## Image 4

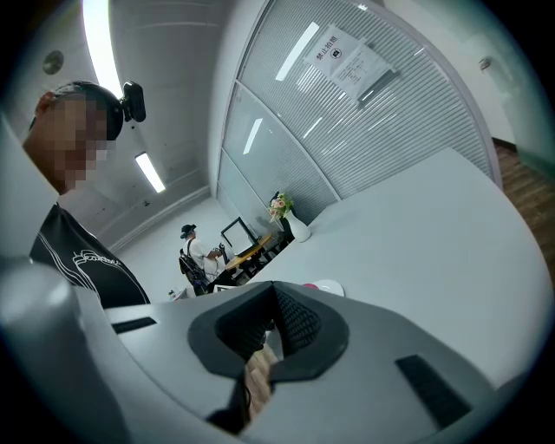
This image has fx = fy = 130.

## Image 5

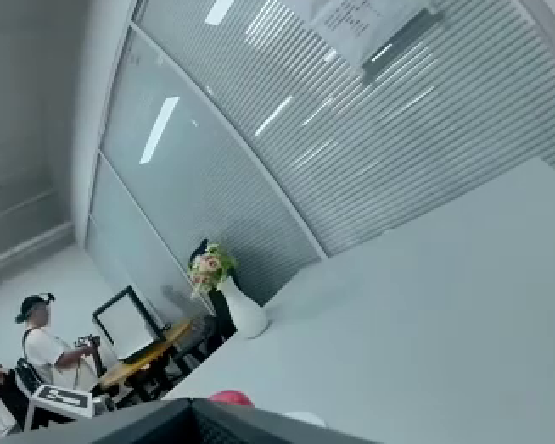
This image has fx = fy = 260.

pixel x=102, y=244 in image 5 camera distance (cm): 274.0
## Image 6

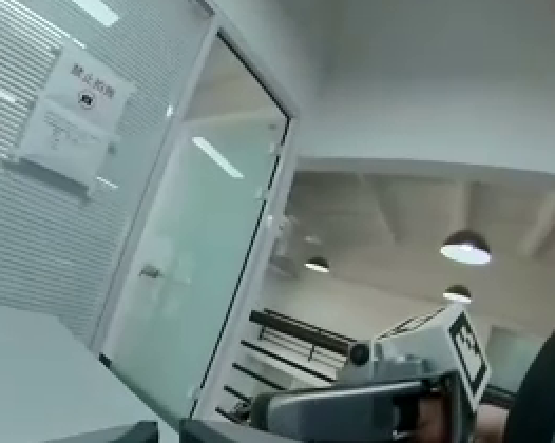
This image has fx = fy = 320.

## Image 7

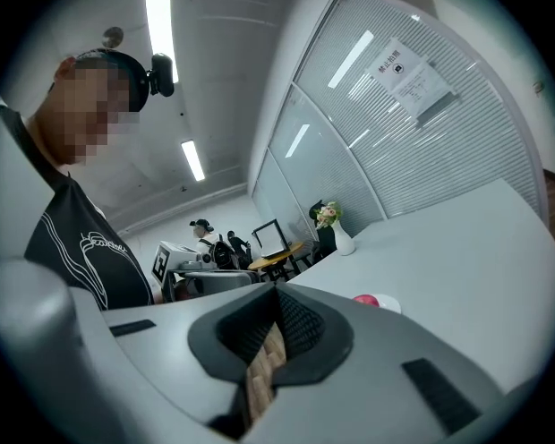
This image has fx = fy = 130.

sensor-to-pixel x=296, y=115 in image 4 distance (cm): 89.9
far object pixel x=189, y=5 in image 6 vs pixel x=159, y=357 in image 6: pixel x=159, y=357 in image 6
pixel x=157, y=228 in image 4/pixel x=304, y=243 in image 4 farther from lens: pixel x=157, y=228 in image 4
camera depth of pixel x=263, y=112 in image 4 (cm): 108.2
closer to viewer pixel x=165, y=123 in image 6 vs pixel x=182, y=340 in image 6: pixel x=165, y=123 in image 6
